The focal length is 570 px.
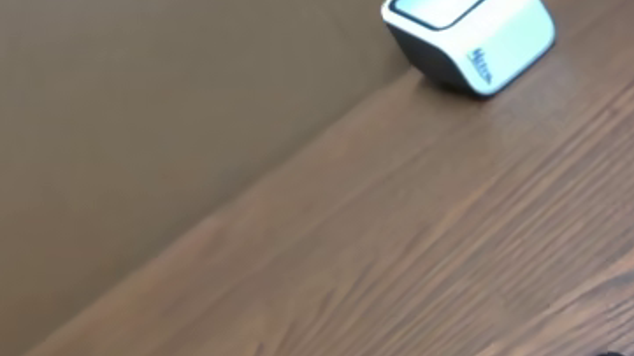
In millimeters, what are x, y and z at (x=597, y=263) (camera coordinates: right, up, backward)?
(145, -45, -305)

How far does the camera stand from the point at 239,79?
2.020 feet

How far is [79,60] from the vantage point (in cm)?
57.5

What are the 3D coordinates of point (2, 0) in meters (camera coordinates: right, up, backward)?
(-0.310, 0.175, -0.540)

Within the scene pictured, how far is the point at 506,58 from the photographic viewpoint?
48.3cm

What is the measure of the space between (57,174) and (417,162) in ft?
1.30

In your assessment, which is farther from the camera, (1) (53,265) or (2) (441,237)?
(1) (53,265)

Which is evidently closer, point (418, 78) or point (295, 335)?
point (295, 335)

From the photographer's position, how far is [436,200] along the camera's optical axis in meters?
0.42

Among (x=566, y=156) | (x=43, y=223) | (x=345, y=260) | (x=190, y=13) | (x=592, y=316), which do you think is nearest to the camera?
(x=592, y=316)

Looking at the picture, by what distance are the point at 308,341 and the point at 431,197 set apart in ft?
0.46

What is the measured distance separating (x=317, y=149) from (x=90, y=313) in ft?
1.02

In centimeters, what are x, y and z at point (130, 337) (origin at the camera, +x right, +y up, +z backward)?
(-17.4, -15.0, -51.9)

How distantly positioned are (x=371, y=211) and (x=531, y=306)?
0.17 m

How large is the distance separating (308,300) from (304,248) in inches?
2.62

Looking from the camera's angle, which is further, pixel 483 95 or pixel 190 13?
pixel 190 13

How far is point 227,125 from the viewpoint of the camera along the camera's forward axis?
63.2 centimetres

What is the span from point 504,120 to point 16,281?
0.57 m

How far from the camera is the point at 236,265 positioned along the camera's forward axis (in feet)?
1.69

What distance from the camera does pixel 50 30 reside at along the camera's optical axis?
0.56m

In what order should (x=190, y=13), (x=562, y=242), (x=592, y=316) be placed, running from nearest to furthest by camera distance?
(x=592, y=316) → (x=562, y=242) → (x=190, y=13)

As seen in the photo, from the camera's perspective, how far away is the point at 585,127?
394 mm

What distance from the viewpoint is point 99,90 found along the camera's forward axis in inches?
23.25
